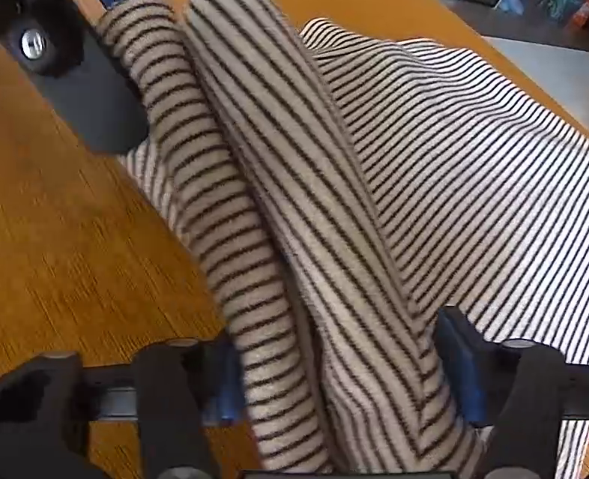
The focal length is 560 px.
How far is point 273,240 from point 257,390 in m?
0.04

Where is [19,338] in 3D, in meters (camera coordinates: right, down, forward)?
(-0.076, 0.028, 0.139)

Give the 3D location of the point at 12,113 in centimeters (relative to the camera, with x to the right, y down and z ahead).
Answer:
(-10.9, -4.5, 19.2)

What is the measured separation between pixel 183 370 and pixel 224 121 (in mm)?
69

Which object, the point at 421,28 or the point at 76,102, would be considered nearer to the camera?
the point at 76,102

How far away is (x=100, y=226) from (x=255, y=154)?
2.77 inches

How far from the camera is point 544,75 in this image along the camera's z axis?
0.94 metres

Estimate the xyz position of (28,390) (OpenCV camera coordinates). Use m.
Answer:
(-0.044, 0.026, 0.084)

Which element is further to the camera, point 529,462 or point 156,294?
point 156,294

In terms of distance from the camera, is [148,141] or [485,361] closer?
[485,361]

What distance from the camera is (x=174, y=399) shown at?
0.268ft

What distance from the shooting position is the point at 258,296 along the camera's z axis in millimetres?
132

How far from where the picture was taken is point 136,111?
0.13 meters

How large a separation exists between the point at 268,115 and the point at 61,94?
2.00 inches

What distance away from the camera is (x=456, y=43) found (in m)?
0.46

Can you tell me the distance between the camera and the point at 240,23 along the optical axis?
0.14m

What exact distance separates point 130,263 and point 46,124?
0.07m

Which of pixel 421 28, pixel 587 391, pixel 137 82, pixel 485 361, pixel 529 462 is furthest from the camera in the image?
pixel 421 28

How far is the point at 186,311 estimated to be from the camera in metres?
0.17

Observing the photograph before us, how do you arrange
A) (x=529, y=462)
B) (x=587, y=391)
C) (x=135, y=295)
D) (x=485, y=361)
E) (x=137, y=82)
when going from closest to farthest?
(x=529, y=462)
(x=587, y=391)
(x=485, y=361)
(x=137, y=82)
(x=135, y=295)

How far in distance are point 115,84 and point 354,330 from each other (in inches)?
3.11

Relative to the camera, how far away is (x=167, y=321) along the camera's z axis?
0.17 metres

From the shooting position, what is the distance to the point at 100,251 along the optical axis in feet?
0.56
